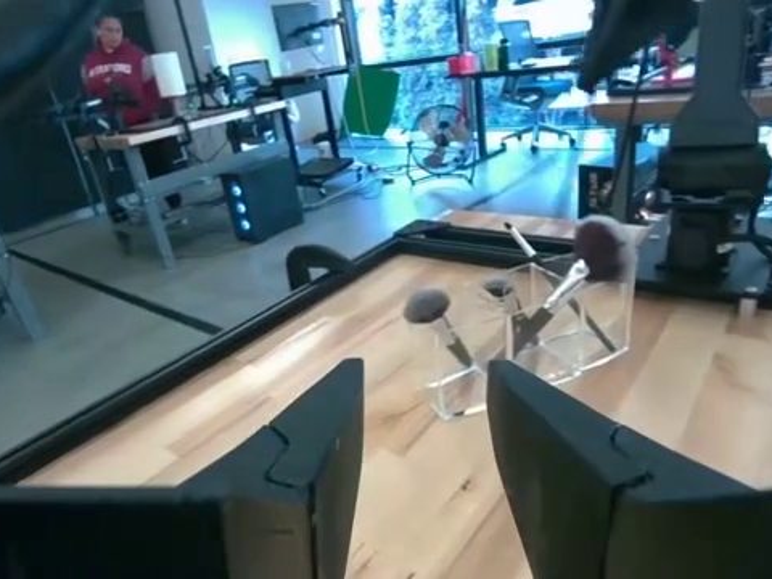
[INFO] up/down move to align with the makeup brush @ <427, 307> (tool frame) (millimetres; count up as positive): -80
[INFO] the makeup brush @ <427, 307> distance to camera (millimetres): 372
